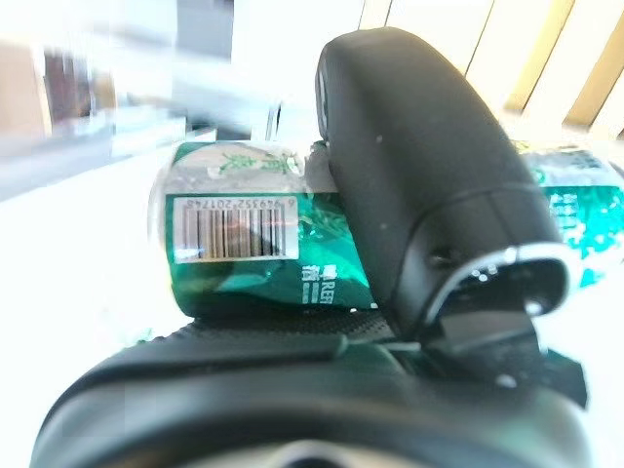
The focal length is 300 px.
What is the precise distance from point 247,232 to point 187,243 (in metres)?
0.015

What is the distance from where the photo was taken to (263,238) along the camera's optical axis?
7.5 cm

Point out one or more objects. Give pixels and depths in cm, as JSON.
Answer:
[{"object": "can", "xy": [264, 245], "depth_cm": 7.5}]

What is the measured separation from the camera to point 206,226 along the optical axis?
74 millimetres

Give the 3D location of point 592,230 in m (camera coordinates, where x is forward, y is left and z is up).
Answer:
(0.087, -0.083, -0.001)

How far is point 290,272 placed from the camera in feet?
0.252

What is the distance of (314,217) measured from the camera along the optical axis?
2.95 inches

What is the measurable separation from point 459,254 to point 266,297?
0.160ft

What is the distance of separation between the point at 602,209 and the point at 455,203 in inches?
2.77

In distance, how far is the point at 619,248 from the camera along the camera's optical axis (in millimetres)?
89

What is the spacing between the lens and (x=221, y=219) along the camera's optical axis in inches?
2.93

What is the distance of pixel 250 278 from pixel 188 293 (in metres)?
0.016

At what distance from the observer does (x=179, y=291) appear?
74 mm

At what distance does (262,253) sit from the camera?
75 millimetres

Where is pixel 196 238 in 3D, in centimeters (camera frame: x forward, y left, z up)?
(7.3, 2.8, -0.2)
